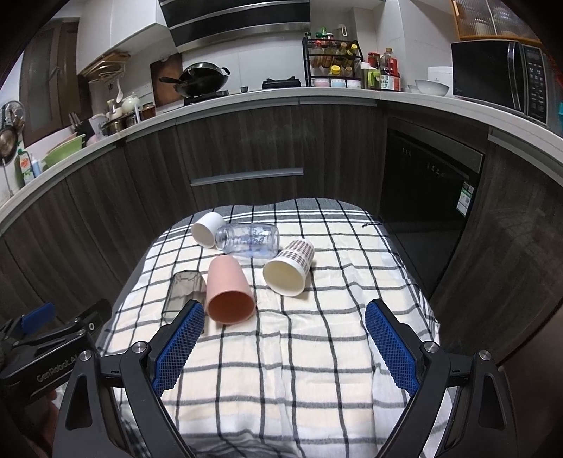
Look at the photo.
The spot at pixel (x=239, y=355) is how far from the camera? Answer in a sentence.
The spot at pixel (x=239, y=355) is at a depth of 11.0 inches.

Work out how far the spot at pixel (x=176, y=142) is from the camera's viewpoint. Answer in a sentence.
Along the camera's viewing axis, the spot at pixel (x=176, y=142) is 35.9 inches out.

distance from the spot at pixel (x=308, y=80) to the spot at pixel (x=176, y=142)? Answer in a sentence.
The estimated distance from the spot at pixel (x=176, y=142) to the spot at pixel (x=308, y=80) is 32.9 inches.

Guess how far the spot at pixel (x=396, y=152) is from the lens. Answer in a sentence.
The spot at pixel (x=396, y=152) has a depth from the camera of 31.5 inches.

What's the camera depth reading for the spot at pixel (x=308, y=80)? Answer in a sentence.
Looking through the camera, the spot at pixel (x=308, y=80) is about 40.2 inches away.

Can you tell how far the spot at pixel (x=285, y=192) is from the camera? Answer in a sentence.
From the viewpoint of this photo, the spot at pixel (x=285, y=192) is 43.1 inches away.

